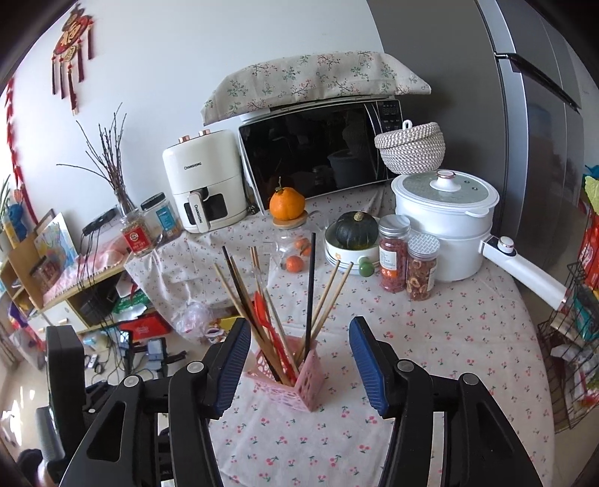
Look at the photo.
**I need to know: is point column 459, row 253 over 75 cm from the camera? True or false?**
false

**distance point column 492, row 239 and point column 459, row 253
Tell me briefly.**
About 8.0 cm, straight-line.

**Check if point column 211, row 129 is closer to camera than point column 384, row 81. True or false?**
false

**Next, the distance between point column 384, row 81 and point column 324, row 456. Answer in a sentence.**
I'd say 76.7 cm.

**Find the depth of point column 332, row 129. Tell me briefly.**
Around 51.6 cm.

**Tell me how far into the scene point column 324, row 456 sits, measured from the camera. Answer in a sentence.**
It's roughly 22.6 cm from the lens.

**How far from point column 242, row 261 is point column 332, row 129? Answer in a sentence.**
My estimate is 46.6 cm.

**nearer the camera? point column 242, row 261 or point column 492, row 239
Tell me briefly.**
Looks like point column 492, row 239.

